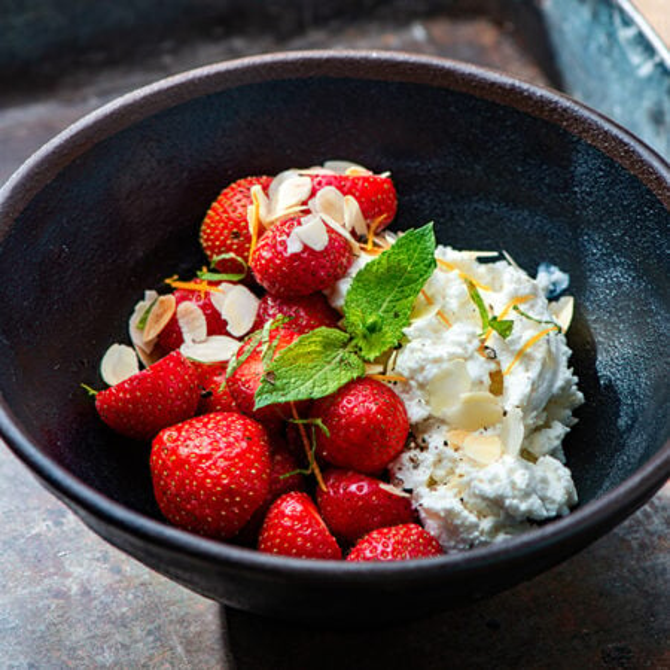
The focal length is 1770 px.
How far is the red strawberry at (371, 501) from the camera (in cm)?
43.0
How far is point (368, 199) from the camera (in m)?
0.476
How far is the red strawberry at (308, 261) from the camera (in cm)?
45.2
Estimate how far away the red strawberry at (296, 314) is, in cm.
45.9
